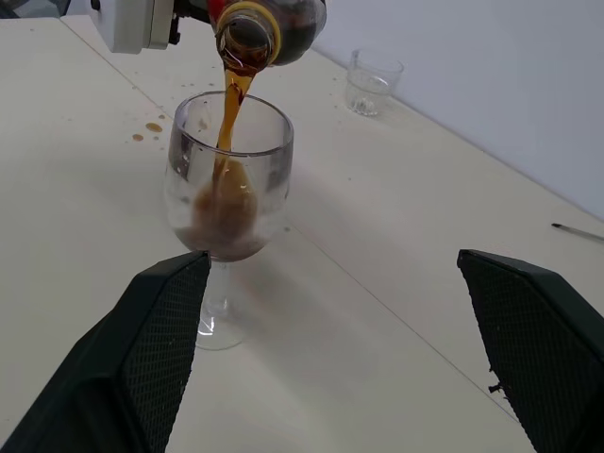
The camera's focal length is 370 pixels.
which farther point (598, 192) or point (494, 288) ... point (598, 192)
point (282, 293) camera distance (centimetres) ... 32.5
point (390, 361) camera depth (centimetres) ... 30.8
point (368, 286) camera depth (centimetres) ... 36.1
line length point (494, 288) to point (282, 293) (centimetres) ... 25.0
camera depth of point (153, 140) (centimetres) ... 43.7
